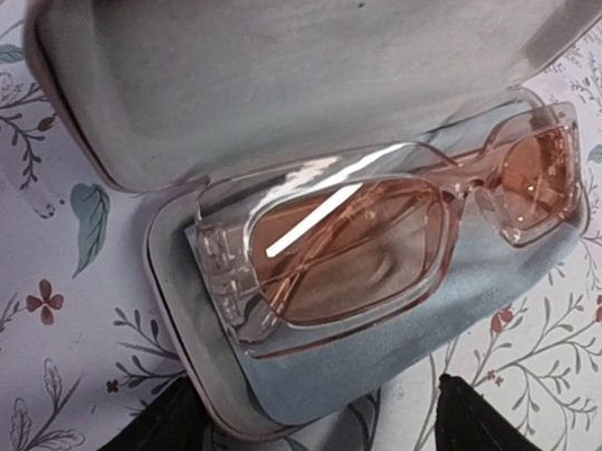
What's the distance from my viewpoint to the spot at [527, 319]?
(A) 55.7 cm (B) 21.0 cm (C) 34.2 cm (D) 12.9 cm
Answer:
(D) 12.9 cm
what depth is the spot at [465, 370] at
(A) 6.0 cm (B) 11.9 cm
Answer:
(B) 11.9 cm
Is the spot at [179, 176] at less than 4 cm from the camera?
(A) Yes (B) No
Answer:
(B) No
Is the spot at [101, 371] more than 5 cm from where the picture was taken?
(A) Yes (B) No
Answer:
(A) Yes
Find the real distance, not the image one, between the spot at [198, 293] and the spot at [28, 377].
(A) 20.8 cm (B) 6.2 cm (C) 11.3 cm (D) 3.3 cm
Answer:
(B) 6.2 cm
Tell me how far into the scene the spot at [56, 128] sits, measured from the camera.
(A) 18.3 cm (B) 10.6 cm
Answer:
(B) 10.6 cm
